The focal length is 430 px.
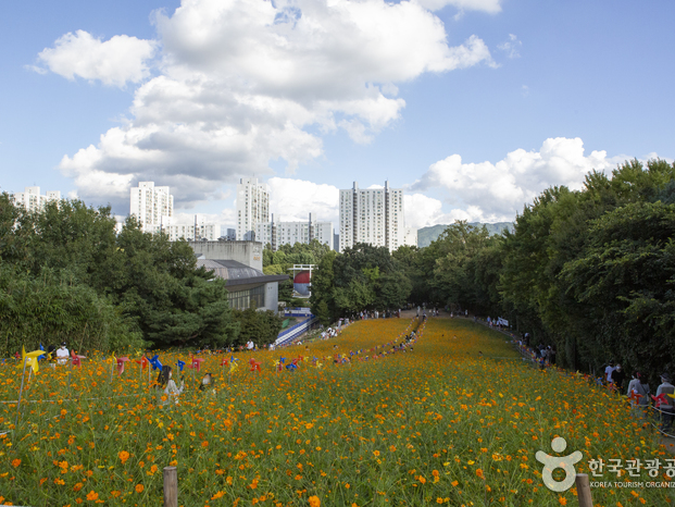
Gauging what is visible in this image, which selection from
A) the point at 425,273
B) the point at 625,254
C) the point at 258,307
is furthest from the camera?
the point at 425,273

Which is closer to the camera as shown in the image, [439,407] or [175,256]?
[439,407]

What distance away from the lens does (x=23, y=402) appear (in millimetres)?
6029

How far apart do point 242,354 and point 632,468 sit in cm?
1443

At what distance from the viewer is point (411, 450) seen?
17.6 ft

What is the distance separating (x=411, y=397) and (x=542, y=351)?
19930 mm

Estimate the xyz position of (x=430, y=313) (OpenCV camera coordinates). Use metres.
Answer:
(13.18, 8.53, 61.25)

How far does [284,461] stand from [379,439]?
1.40 m

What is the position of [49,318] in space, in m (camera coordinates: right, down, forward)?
(-9.20, 2.07, 13.78)

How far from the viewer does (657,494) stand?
4.76 metres

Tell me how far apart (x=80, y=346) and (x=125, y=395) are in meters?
10.2

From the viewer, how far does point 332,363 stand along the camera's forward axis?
14.1 meters

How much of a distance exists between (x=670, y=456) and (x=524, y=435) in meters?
1.90

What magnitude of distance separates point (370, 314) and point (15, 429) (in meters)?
52.0

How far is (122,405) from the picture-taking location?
612cm

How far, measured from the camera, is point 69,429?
211 inches

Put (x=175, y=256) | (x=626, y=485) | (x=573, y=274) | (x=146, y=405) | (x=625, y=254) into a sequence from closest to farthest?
(x=626, y=485), (x=146, y=405), (x=625, y=254), (x=573, y=274), (x=175, y=256)

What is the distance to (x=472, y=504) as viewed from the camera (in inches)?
161

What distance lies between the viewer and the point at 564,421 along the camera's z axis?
6.09 meters

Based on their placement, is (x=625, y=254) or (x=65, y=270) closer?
(x=625, y=254)

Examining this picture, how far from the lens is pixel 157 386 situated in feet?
22.2

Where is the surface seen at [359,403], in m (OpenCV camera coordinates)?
(0.41, 2.79, 8.10)

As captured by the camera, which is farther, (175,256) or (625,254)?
(175,256)
